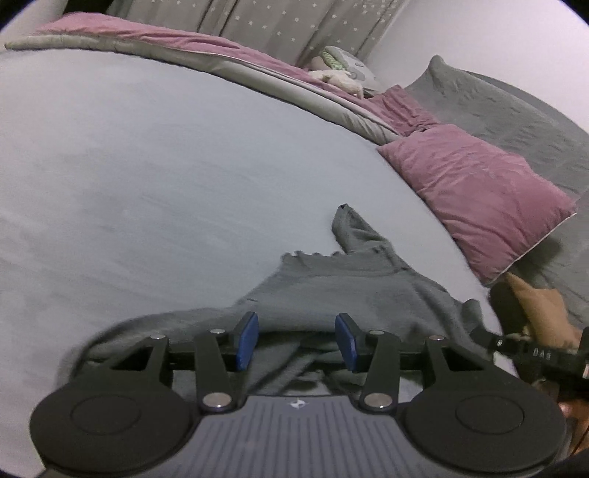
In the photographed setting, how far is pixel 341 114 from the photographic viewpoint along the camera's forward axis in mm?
924

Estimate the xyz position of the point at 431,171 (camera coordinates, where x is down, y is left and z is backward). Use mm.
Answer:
(-258, -421, -755)

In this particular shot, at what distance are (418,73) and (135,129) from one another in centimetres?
195.0

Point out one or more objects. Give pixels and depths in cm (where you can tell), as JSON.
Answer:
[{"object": "soft toy", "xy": [339, 75], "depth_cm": 100.2}, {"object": "grey garment", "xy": [342, 290]}, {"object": "folded pink-and-grey duvet", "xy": [206, 55], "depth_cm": 70.3}, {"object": "grey quilted headboard", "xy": [515, 110]}, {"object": "pink pillow", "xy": [475, 194], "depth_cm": 63.0}, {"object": "bed", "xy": [147, 165], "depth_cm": 30.9}]

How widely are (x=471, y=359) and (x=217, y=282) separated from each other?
220 millimetres

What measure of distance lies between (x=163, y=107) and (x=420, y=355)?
22.69 inches

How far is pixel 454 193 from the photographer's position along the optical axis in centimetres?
67.6

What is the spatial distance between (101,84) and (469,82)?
1.558m

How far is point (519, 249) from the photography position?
1.761 feet

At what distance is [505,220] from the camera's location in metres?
0.552

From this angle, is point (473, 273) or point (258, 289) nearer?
point (258, 289)

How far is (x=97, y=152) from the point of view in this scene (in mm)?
278

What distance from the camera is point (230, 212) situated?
0.326 meters

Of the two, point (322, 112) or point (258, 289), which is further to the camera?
point (322, 112)

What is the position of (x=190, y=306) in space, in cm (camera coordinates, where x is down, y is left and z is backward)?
(4.4, 9.0, -21.9)

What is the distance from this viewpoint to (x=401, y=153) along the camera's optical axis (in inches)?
34.12

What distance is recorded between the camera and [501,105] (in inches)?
33.06

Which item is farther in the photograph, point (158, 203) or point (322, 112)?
point (322, 112)
